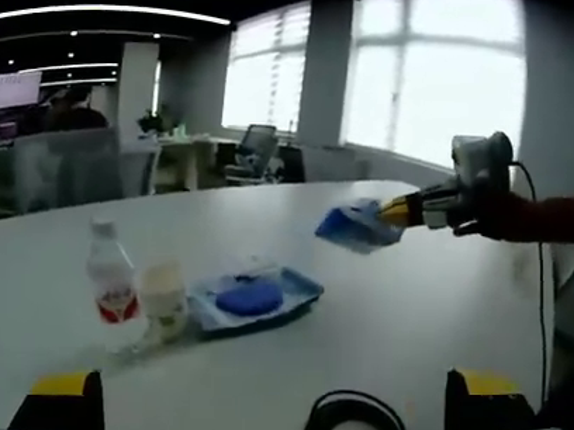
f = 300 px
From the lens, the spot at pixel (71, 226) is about 0.67 m away.
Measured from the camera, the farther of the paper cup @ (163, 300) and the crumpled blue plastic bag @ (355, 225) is the crumpled blue plastic bag.
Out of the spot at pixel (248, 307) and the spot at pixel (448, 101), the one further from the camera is the spot at pixel (448, 101).
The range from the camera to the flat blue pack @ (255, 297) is 0.46 m.
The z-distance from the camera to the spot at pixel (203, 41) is 5.04 m.
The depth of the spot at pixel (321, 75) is 3.10 m.
